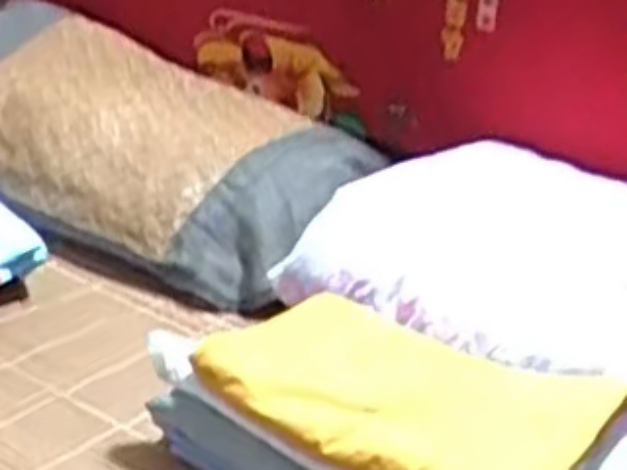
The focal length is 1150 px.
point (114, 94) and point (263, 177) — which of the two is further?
point (114, 94)

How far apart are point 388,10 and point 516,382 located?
0.57 m

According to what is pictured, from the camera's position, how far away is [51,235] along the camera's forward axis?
115.1 cm

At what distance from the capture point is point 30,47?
4.590 ft

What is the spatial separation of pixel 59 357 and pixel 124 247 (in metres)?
0.20

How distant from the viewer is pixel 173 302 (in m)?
1.08

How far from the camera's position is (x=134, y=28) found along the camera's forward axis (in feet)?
4.89

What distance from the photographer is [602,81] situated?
1.24m

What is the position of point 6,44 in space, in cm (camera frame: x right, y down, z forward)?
(-38.2, -23.8, 140.7)

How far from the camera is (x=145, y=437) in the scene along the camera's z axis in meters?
0.85

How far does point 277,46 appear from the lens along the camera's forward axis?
1.40 meters

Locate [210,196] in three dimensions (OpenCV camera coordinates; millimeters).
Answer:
(-103, -38, 1144)

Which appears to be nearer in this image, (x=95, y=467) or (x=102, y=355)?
(x=95, y=467)

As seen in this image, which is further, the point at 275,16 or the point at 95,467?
the point at 275,16

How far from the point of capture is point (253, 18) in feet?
4.62

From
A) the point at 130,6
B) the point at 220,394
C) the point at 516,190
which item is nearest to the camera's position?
the point at 220,394

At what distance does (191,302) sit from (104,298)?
0.268ft

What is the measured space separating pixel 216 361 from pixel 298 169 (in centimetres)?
42.0

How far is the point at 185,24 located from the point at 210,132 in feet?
0.89

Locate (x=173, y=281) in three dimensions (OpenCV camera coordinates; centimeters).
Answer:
(-13.5, 4.4, 110.3)

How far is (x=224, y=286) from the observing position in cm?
109.1

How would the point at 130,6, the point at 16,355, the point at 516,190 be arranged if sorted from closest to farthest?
the point at 16,355 → the point at 516,190 → the point at 130,6

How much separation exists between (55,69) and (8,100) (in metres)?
0.10
